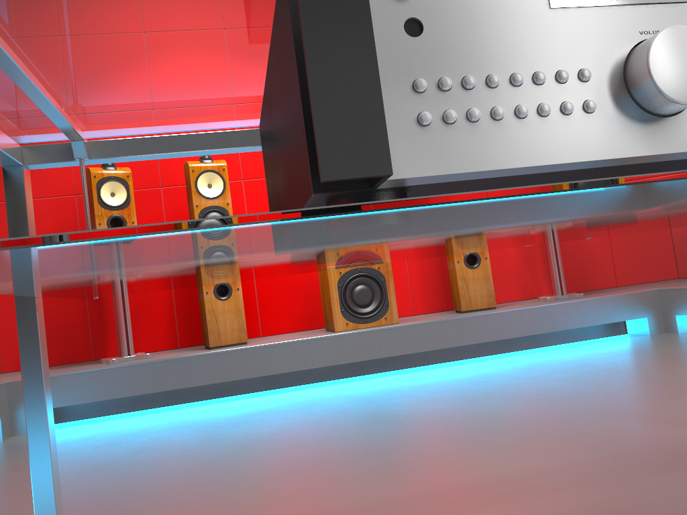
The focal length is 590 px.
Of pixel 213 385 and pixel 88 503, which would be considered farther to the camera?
pixel 213 385

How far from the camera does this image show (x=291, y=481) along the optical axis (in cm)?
147

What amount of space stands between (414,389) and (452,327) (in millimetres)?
655

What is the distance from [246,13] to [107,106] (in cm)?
26

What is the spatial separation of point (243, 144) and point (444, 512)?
802mm

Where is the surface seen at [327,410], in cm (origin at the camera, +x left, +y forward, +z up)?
(7, 235, -60)

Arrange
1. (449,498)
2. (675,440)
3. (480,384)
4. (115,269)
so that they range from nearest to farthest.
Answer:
(115,269)
(449,498)
(675,440)
(480,384)

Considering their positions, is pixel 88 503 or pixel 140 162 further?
pixel 140 162

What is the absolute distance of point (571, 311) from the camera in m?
3.25

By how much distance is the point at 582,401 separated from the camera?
6.32 ft

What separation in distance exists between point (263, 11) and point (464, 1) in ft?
0.74

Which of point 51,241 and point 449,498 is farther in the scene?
point 449,498

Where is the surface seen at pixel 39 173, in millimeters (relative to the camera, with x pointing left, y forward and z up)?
(1823, 3564, 504)

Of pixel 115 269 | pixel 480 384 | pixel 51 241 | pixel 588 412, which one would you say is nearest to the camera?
pixel 51 241

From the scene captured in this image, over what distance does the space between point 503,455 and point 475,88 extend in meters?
1.31

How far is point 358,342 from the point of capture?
3.02 metres

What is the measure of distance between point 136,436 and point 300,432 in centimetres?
73

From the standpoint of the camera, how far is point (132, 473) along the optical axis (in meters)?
1.75

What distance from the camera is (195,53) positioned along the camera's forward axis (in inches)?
22.4

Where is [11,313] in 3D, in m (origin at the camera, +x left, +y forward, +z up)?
(1.94, 3.47, -0.33)

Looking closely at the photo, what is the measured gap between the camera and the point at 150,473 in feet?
5.69

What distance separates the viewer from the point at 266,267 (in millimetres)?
590

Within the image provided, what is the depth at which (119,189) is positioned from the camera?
10.3ft
